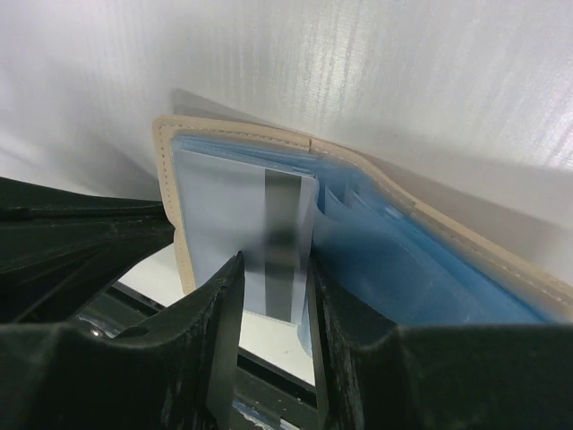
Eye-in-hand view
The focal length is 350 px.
Looking at this photo, what's the depth of the striped card located at (234, 224) (inches)? A rough figure will do. Spell it out.

Five inches.

Is the separation between pixel (117, 140) and the camera under 10 inches? Reply YES or NO.

YES.

Straight-line distance, pixel (177, 14) to the striped card located at (234, 224) (inches)? A rough figure will do. Spell it out.

Three inches.

Which sits further from the lens, pixel (78, 338) or pixel (205, 62)?

Pixel (205, 62).

What's the difference between how far pixel (310, 222) is and how far pixel (525, 233) is from the camera (inches)? A rough figure will do. Spell it out.

One inch.

What distance separates pixel (177, 14) from the camera (inches)? A rough figure will do. Spell it out.

Four inches.

How far do you reckon pixel (545, 285) is from pixel (117, 140) (inches)? A rough figure will do. Spell it out.

Seven inches.

Check: pixel (545, 285) nearer than 3 inches to camera? Reply YES or NO.

NO.

